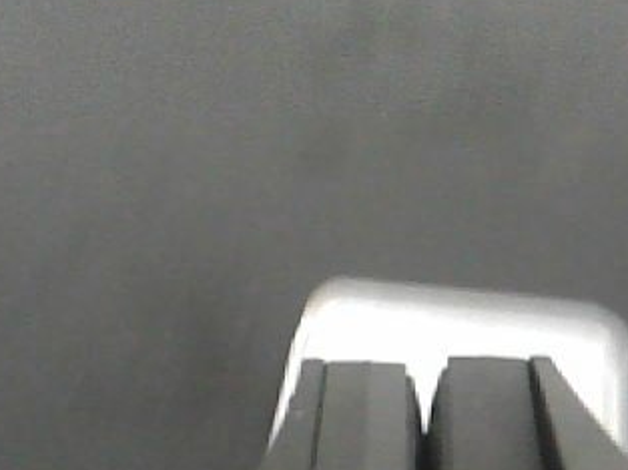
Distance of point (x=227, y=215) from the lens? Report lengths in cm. About 48.7cm.
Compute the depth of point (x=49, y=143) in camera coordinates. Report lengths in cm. Somewhere near 51.9cm.
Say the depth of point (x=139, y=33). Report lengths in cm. It's roughly 56.4cm from the lens.
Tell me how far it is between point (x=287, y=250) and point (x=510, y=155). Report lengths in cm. About 12.5cm.
